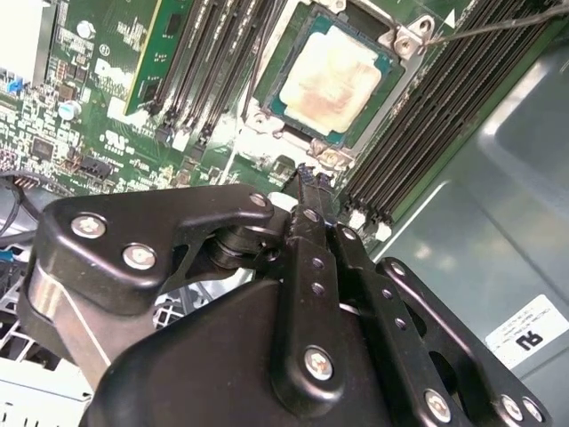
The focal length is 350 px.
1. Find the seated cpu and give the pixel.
column 329, row 80
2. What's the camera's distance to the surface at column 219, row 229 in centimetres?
10.6 cm.
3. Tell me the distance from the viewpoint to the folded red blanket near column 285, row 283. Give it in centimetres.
I don't see any folded red blanket in this image.
